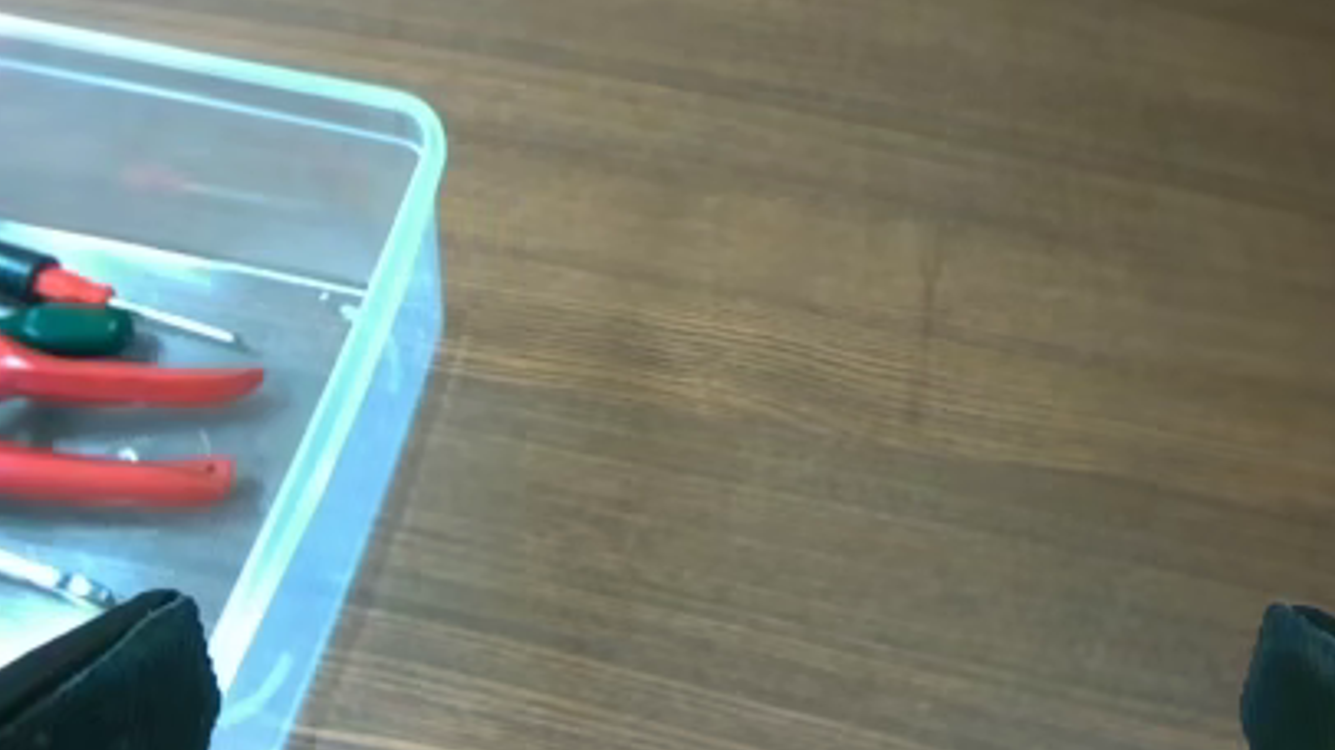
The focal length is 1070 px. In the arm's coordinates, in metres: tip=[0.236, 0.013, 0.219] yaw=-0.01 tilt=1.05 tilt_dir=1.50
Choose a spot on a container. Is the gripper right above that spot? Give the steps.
Container: at (271, 258)
Going straight down, the gripper lands: below the image
Gap right in the image: about -0.142 m
Gap up in the image: about 0.197 m
Image right, in the arm's axes = (cos(yaw), sin(yaw)) = (cos(-0.01), sin(-0.01)) = (1.000, -0.010)
Image up, in the arm's axes = (-sin(yaw), cos(yaw)) = (0.010, 1.000)
Move = gap right * image right + gap up * image up = -0.142 * (1.000, -0.010) + 0.197 * (0.010, 1.000) = (-0.140, 0.198) m
New position = tip + move = (0.236, 0.013) + (-0.140, 0.198) = (0.096, 0.211) m
Length of the move = sqrt((-0.140)^2 + 0.198^2) = 0.242 m
Lined up (within 0.02 m)? 0.242 >= 0.02, so no
